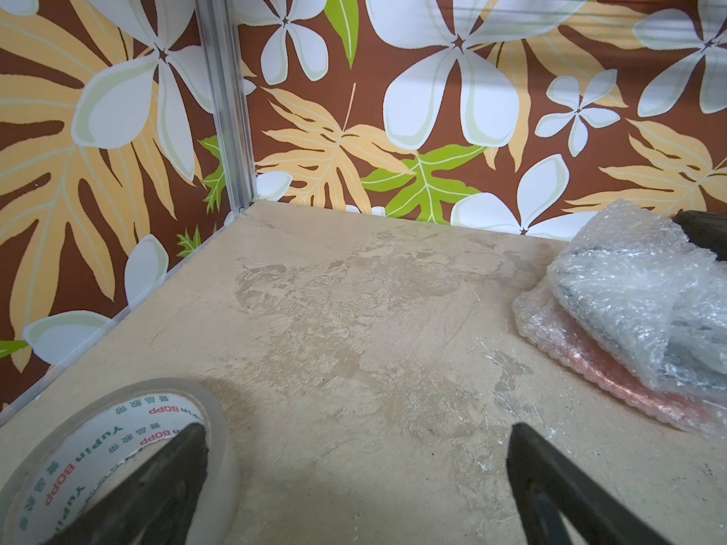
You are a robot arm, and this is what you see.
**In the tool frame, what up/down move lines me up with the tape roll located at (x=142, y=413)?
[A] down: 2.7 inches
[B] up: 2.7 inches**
A

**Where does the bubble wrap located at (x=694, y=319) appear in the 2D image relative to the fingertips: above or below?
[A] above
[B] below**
A

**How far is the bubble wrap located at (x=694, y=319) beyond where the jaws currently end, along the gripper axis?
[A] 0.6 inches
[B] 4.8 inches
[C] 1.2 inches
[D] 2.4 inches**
B

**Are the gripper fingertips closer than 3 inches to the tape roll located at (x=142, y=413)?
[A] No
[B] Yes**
A

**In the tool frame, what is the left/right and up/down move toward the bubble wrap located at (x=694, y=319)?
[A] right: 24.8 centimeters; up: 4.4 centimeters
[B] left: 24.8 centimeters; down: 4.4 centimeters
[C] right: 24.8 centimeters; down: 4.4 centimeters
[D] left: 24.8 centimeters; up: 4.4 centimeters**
C

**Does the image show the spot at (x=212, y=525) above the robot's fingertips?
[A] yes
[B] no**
B

